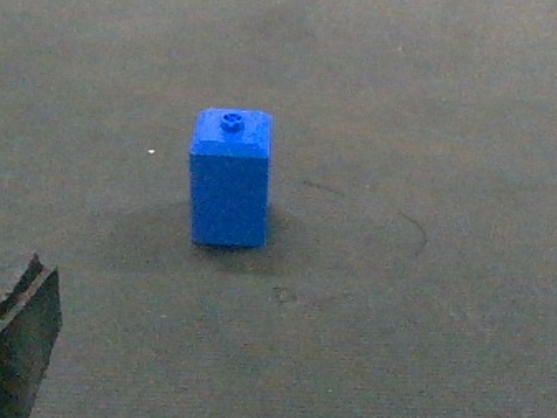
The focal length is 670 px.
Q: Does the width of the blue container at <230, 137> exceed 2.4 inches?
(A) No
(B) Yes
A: (A) No
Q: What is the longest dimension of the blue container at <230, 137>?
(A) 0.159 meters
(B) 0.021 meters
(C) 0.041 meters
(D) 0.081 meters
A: (D) 0.081 meters
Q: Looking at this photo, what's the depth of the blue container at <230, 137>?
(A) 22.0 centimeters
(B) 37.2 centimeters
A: (B) 37.2 centimeters
